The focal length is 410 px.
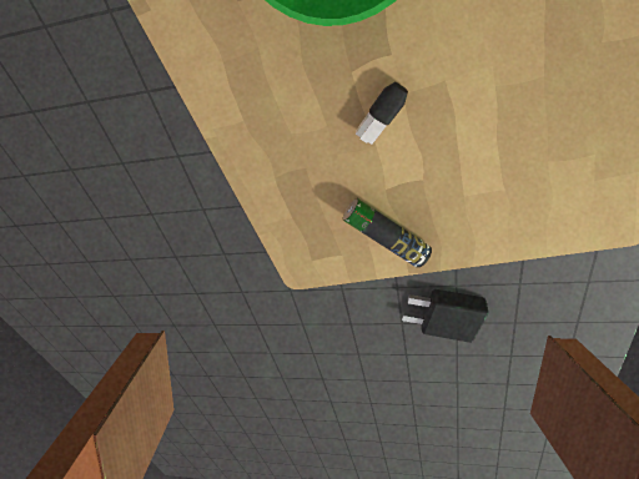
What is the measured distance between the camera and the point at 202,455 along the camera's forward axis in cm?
63.7

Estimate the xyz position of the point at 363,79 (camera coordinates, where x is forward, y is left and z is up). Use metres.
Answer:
(0.231, -0.025, 0.090)

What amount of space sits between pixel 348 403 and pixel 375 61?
14.56 inches

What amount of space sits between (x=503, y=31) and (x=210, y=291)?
0.972 feet

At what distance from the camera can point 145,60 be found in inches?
9.64

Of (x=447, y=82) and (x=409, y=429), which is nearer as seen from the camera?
(x=447, y=82)

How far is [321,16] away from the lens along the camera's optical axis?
191mm

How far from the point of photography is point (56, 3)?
0.232 metres

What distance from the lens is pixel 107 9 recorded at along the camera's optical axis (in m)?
0.229

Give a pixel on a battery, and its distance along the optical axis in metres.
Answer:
(387, 233), 0.277 metres

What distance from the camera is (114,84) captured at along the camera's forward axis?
0.847 feet

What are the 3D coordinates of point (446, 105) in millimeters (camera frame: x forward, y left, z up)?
(233, -71, 76)

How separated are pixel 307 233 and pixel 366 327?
0.380ft

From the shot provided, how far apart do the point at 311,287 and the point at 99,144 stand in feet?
0.629

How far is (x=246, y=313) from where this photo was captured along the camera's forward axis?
15.26 inches

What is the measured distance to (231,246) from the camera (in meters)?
0.333

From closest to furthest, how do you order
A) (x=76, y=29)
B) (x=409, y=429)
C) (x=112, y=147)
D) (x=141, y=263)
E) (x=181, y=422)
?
(x=76, y=29), (x=112, y=147), (x=141, y=263), (x=409, y=429), (x=181, y=422)

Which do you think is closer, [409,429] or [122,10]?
[122,10]

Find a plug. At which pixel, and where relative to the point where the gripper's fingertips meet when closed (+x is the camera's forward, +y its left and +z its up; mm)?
[382, 112], offset (133, -27, 102)
